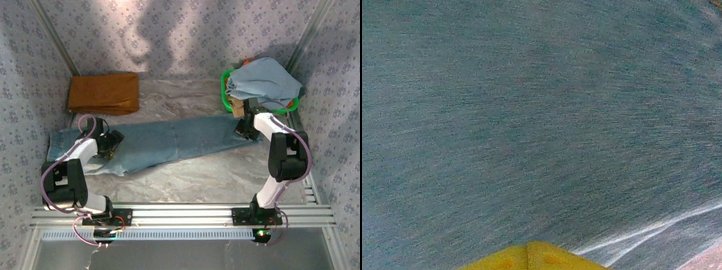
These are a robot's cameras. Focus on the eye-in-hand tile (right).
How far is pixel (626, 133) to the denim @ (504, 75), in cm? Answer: 4.4
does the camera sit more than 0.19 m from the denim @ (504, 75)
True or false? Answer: False
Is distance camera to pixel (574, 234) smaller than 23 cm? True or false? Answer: True
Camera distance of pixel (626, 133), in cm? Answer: 11.7
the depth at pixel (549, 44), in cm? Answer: 11.2
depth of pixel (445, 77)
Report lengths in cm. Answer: 11.6
